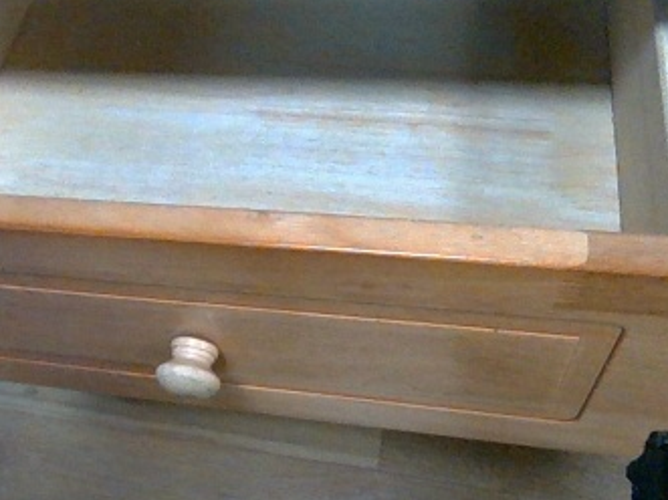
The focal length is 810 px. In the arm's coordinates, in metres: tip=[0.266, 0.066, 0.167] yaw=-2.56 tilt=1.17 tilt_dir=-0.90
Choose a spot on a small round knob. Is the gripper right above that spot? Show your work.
Small round knob: at (188, 367)
Spot straight below the gripper: below the image
Offset right in the image ≈ -0.053 m
Offset up in the image ≈ 0.105 m
Image right, in the arm's axes = (cos(yaw), sin(yaw)) = (cos(-2.56), sin(-2.56)) = (-0.836, -0.549)
Image up, in the arm's axes = (-sin(yaw), cos(yaw)) = (0.549, -0.836)
Move = offset right * image right + offset up * image up = -0.053 * (-0.836, -0.549) + 0.105 * (0.549, -0.836) = (0.102, -0.059) m
New position = tip + move = (0.266, 0.066) + (0.102, -0.059) = (0.368, 0.007) m
Length of the move = sqrt(0.102^2 + (-0.059)^2) = 0.118 m
Lined up (within 0.02 m)? 0.118 >= 0.02, so no
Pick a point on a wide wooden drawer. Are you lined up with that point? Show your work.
Wide wooden drawer: at (245, 333)
Spot straight below the gripper: below the image
Offset right in the image ≈ -0.031 m
Offset up in the image ≈ 0.115 m
Image right, in the arm's axes = (cos(yaw), sin(yaw)) = (cos(-2.56), sin(-2.56)) = (-0.836, -0.549)
Image up, in the arm's axes = (-sin(yaw), cos(yaw)) = (0.549, -0.836)
Move = offset right * image right + offset up * image up = -0.031 * (-0.836, -0.549) + 0.115 * (0.549, -0.836) = (0.089, -0.079) m
New position = tip + move = (0.266, 0.066) + (0.089, -0.079) = (0.355, -0.013) m
Length of the move = sqrt(0.089^2 + (-0.079)^2) = 0.119 m
Lined up (within 0.02 m)? 0.119 >= 0.02, so no
